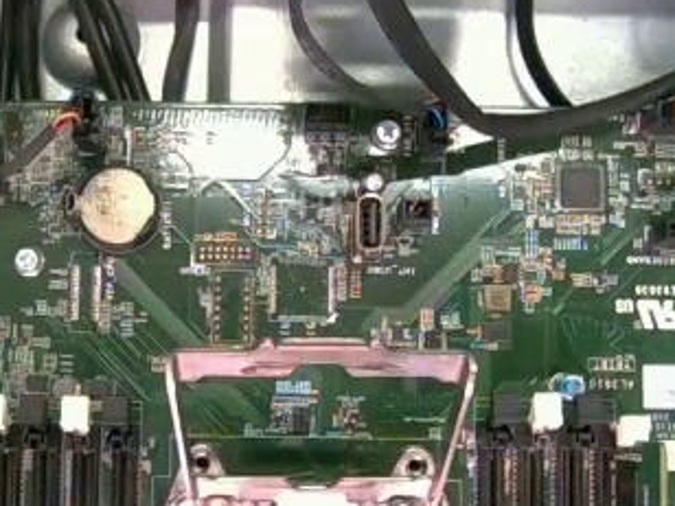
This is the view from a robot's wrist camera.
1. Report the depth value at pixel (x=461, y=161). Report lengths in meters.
The camera is 0.243 m from pixel (x=461, y=161).
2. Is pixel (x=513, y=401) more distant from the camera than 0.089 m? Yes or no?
Yes
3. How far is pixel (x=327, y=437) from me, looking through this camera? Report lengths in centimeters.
That's 22.5 cm.
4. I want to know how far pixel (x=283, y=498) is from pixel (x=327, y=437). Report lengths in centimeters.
roughly 2.0 cm
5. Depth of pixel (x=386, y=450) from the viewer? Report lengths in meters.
I'd estimate 0.226 m.
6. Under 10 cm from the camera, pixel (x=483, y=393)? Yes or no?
No
